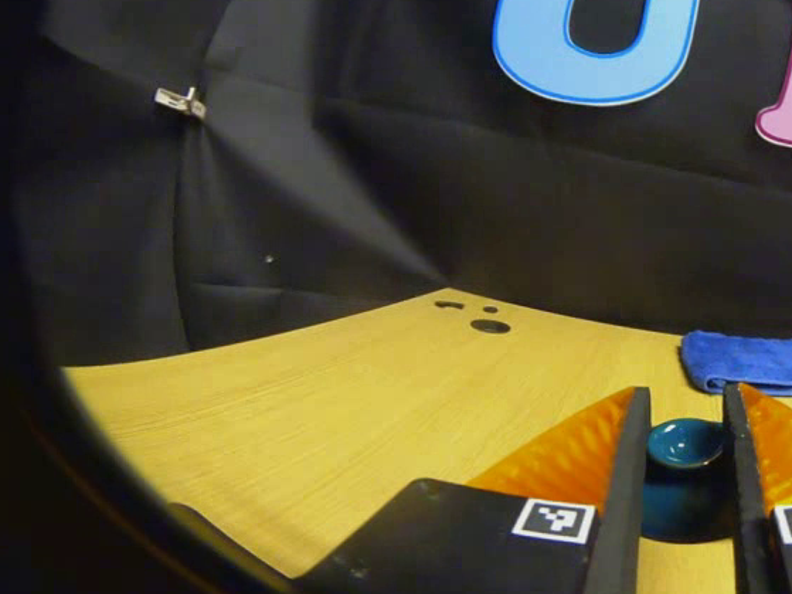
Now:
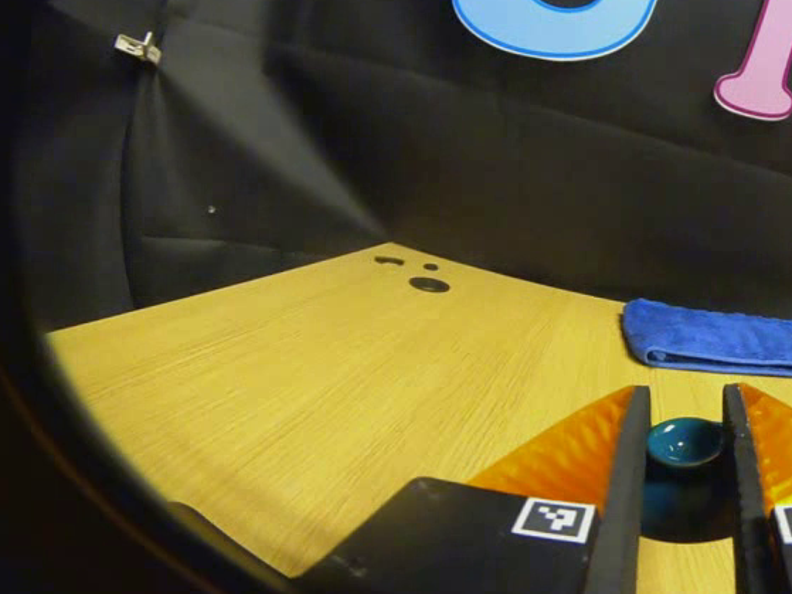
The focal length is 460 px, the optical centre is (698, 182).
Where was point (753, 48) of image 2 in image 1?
[789, 79]
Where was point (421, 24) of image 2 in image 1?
[465, 76]
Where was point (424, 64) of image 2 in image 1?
[471, 114]
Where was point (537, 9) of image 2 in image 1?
[577, 56]
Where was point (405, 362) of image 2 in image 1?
[472, 398]
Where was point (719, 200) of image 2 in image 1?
[770, 230]
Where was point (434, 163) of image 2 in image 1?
[489, 209]
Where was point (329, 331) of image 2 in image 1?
[395, 370]
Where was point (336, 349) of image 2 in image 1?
[403, 387]
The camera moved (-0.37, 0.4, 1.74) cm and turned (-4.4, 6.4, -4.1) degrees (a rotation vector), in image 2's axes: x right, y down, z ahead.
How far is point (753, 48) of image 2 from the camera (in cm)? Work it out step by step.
Same point in image 1: (789, 79)
Lens distortion: too large to triangulate
Estimated depth ≈ 64.3 cm
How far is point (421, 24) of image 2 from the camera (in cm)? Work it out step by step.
Same point in image 1: (465, 76)
Lens distortion: too large to triangulate
Estimated depth ≈ 53.8 cm
